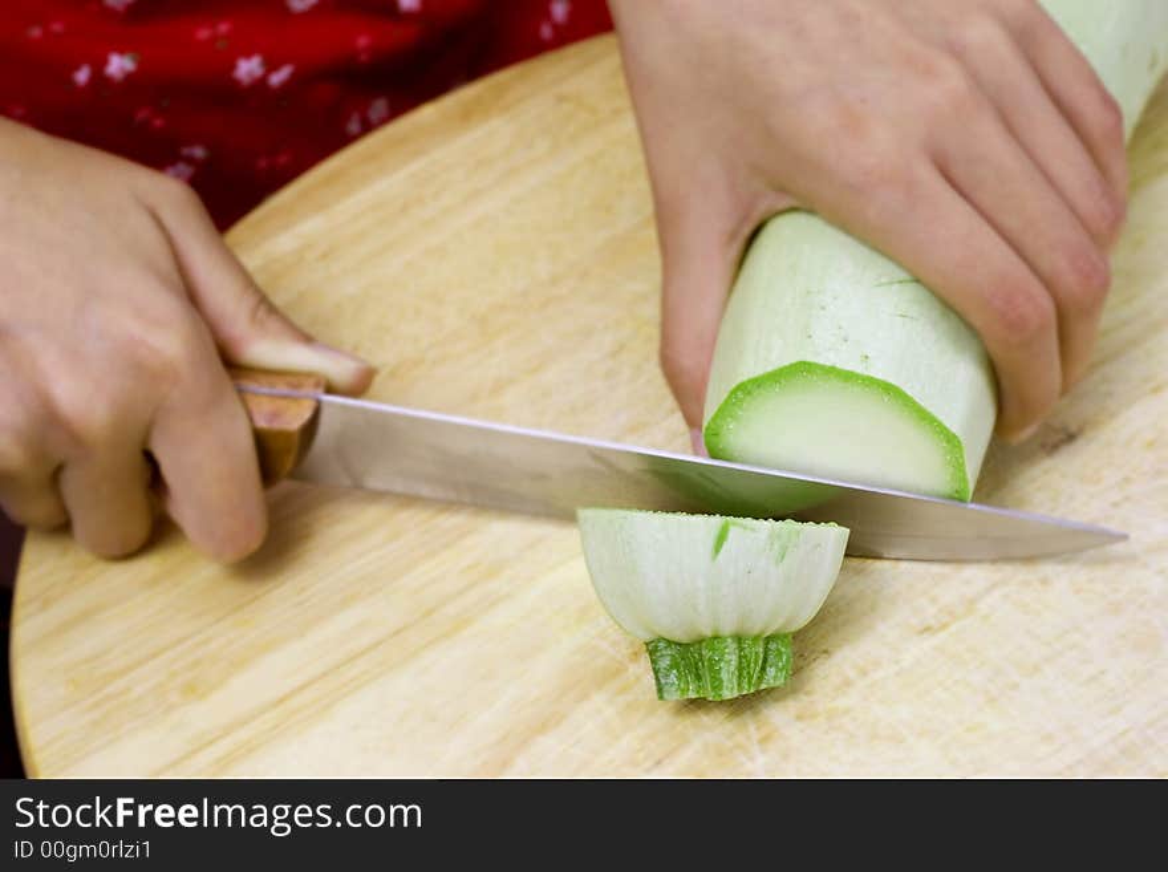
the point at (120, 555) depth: 21.5 in.
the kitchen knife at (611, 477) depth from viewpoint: 20.4 in.
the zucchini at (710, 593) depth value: 18.4 in.
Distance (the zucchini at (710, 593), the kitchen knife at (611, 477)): 2.4 in.
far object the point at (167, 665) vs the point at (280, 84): The point at (280, 84).
